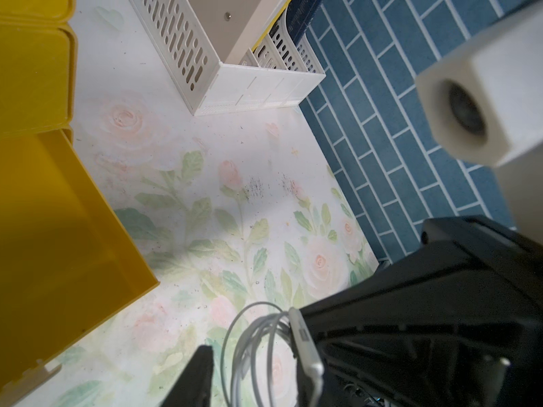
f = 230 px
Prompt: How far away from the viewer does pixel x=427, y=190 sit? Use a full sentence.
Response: The distance between the lens and pixel x=427, y=190 is 541 millimeters.

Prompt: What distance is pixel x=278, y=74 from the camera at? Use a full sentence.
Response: Pixel x=278, y=74 is at a depth of 395 millimeters.

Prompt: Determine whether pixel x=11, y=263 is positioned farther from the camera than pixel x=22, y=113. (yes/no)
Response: yes

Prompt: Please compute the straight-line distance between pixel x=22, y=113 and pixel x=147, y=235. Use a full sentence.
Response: The vector from pixel x=22, y=113 to pixel x=147, y=235 has a length of 141 millimeters.

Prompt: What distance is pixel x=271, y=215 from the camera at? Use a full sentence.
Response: In this image, the depth of pixel x=271, y=215 is roughly 384 millimeters.

